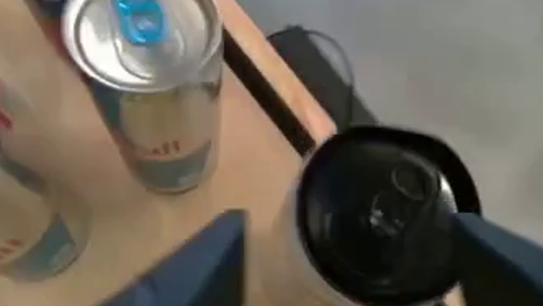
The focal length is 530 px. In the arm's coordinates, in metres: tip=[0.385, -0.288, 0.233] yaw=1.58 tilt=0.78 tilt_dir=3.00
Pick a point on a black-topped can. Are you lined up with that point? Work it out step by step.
Black-topped can: at (381, 223)
Going straight down, the gripper lands at: (332, 268)
Gap right in the image ≈ 0.013 m
Gap up in the image ≈ 0.012 m
Image right, in the arm's axes = (cos(yaw), sin(yaw)) = (cos(1.58), sin(1.58)) = (-0.009, 1.000)
Image up, in the arm's axes = (-sin(yaw), cos(yaw)) = (-1.000, -0.009)
Move = gap right * image right + gap up * image up = 0.013 * (-0.009, 1.000) + 0.012 * (-1.000, -0.009) = (-0.012, 0.013) m
New position = tip + move = (0.385, -0.288) + (-0.012, 0.013) = (0.373, -0.275) m
Distance to move = sqrt((-0.012)^2 + 0.013^2) = 0.018 m
Lined up (within 0.02 m)? 0.018 < 0.02, so yes
